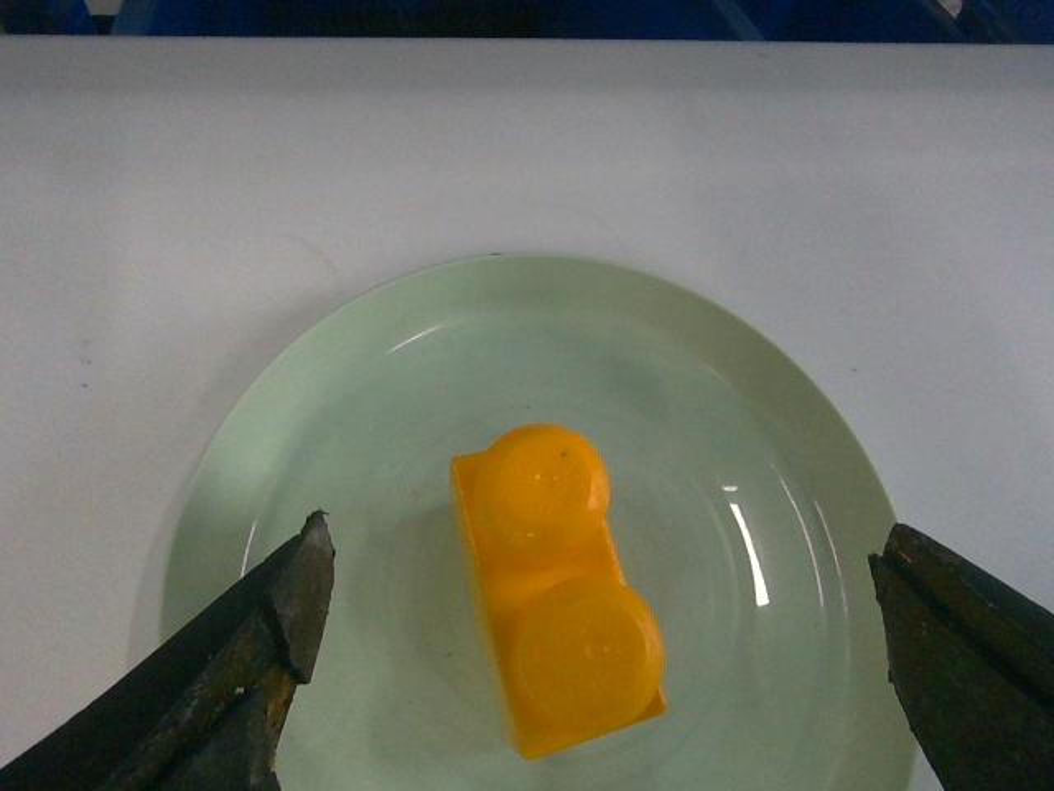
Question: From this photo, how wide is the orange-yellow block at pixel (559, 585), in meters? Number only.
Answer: 0.03

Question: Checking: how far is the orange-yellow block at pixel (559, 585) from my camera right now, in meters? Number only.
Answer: 0.13

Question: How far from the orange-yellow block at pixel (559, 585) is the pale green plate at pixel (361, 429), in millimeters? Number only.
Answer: 83

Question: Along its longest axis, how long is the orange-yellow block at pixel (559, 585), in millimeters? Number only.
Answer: 56

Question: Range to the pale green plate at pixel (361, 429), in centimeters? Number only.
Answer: 18

